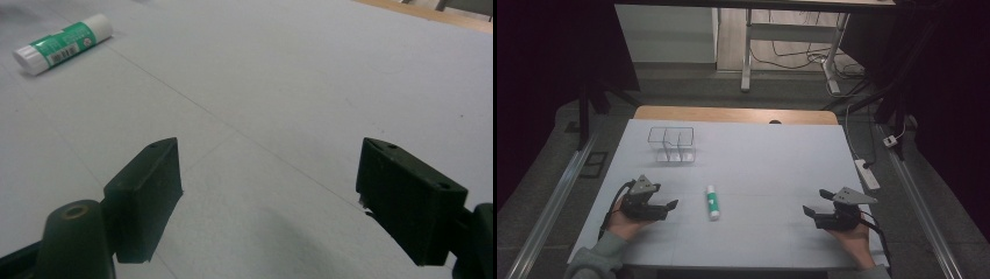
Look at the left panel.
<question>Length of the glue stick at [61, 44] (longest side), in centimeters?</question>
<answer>9.8 centimetres</answer>
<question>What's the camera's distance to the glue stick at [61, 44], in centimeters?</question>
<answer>24.8 centimetres</answer>
